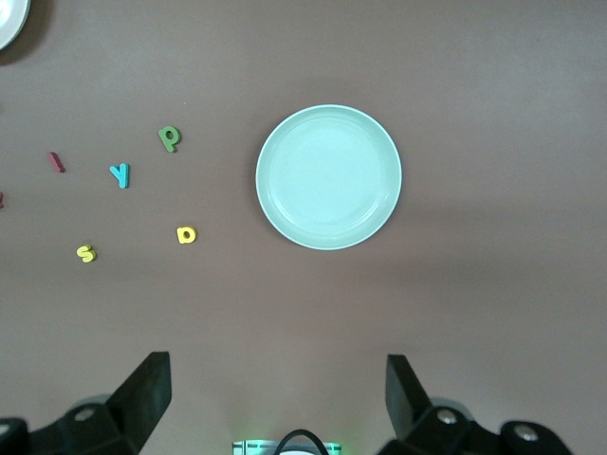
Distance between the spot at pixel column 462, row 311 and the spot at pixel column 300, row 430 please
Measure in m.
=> Looks like 0.354 meters.
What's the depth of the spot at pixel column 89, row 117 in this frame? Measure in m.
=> 0.496 meters, roughly.
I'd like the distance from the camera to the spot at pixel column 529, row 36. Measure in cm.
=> 47.3 centimeters or so.
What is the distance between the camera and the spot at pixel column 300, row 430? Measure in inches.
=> Depth: 25.7 inches.
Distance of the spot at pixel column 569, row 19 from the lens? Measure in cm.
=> Roughly 46.8 centimeters.
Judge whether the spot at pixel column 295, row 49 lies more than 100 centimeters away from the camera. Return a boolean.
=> false
